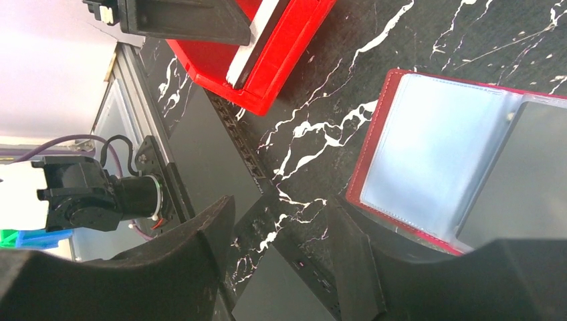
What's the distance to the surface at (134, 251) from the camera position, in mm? The surface at (134, 251) sits about 79 mm away.
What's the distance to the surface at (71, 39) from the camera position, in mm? The surface at (71, 39) sits about 504 mm away.
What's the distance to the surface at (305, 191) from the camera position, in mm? The surface at (305, 191) sits about 263 mm away.
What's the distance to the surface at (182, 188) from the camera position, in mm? The surface at (182, 188) sits about 407 mm away.
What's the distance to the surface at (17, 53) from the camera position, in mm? The surface at (17, 53) sits about 483 mm away.
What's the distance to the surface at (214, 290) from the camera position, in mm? The surface at (214, 290) sits about 108 mm away.
